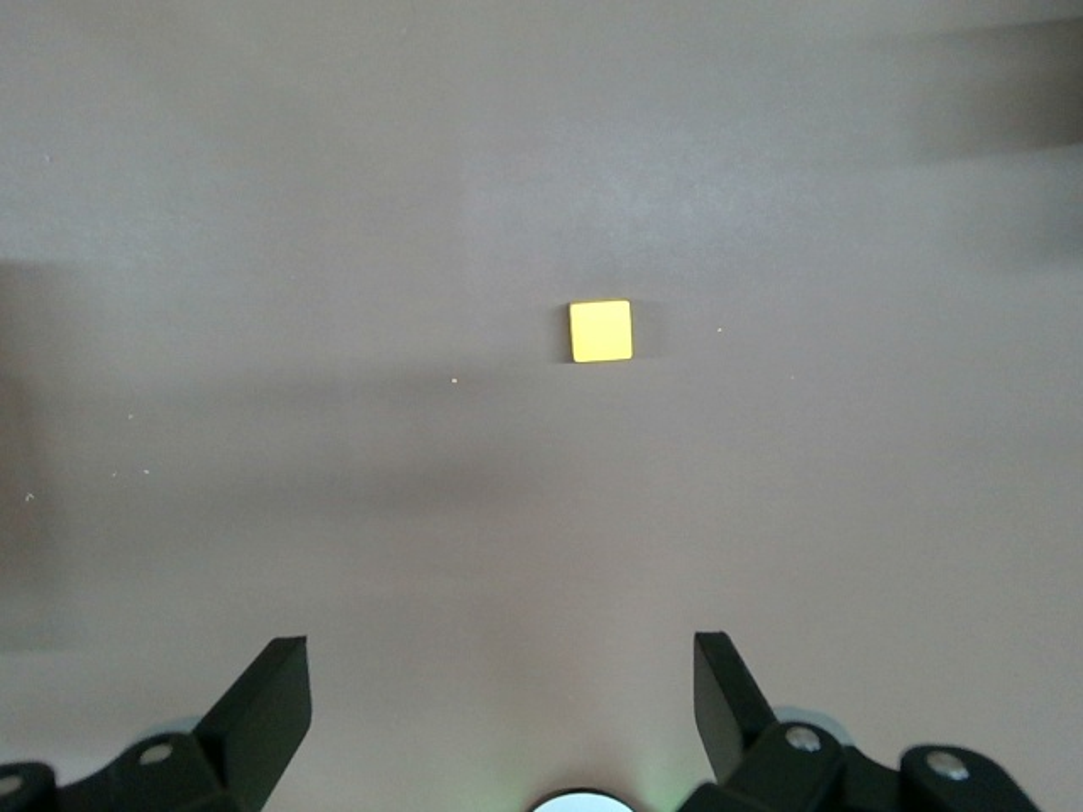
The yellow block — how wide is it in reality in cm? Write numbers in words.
five centimetres
